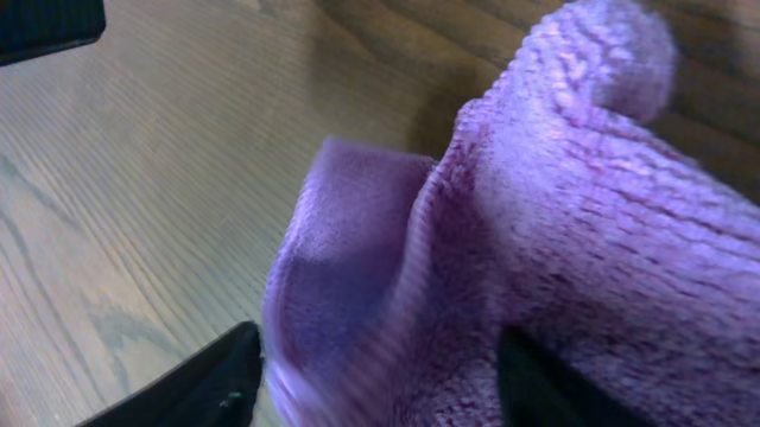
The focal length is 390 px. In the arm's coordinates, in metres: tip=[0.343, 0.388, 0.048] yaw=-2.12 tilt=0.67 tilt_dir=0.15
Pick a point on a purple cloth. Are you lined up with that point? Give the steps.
Purple cloth: at (412, 253)
Spot straight below the gripper: (375, 353)
Gap right in the image ≈ 0.007 m
Gap up in the image ≈ 0.024 m
Image right, in the arm's axes = (cos(yaw), sin(yaw)) = (cos(-2.12), sin(-2.12)) = (-0.522, -0.853)
Image up, in the arm's axes = (-sin(yaw), cos(yaw)) = (0.853, -0.522)
Move = gap right × image right + gap up × image up = 0.007 × (-0.522, -0.853) + 0.024 × (0.853, -0.522) = (0.017, -0.018) m
Goal = tip + move = (0.343, 0.388) + (0.017, -0.018) = (0.360, 0.370) m
Distance to move = √(0.017² + (-0.018)²) = 0.025 m
Lined up (within 0.02 m)? 0.025 ≥ 0.02, so no
